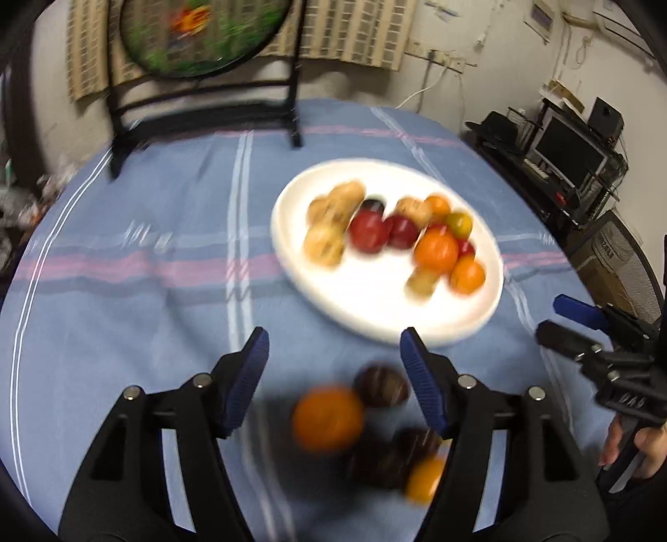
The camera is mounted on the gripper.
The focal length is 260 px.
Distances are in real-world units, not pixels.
1. How far from the point at (428, 374) is the point at (522, 192)? No need to be exact.
Straight line: 112 cm.
2. How far from the point at (314, 264) is the point at (361, 134)? No need to be exact.
Straight line: 34 cm.
3. How far from the point at (119, 194) is the point at (246, 53)? No need to be exact.
Straight line: 30 cm.
4. For this image, determine the depth of the point at (246, 53). No need to be exact.
Close to 30 cm.
5. Is the point at (361, 134) or the point at (428, 374) the nearer one?
The point at (428, 374) is closer to the camera.
6. Tell me the distance from the viewpoint to the point at (219, 376). No need to be exact.
8 cm from the camera.
